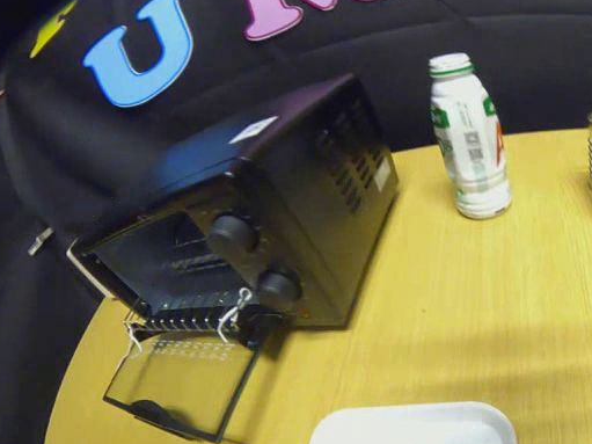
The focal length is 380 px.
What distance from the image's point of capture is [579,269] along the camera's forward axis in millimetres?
252

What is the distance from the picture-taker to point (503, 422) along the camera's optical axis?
7.01 inches

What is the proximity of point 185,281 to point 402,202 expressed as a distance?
31.8 centimetres

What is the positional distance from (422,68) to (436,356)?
573mm

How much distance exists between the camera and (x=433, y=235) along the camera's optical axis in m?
0.397

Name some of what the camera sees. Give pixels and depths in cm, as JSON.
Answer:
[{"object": "green cap", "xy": [450, 66], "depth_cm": 30.5}, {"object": "white square plate", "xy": [417, 438], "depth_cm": 20.9}, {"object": "black toaster oven", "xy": [249, 211], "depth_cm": 27.3}]

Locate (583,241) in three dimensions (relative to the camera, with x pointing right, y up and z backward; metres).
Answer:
(0.258, -0.009, -0.276)

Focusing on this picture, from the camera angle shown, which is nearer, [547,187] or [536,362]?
[536,362]

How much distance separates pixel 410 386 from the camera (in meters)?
0.251

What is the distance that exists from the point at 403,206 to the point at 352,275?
17.6 cm

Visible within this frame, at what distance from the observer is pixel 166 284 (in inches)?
21.10

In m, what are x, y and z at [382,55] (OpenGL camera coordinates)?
(0.112, 0.350, -0.623)

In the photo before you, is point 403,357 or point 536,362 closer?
point 536,362

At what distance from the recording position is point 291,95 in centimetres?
40.9

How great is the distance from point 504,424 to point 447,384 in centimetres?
6.1

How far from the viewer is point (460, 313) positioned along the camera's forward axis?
0.285m

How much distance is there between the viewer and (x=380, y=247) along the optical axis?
0.429m

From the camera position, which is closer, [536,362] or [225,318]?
[536,362]
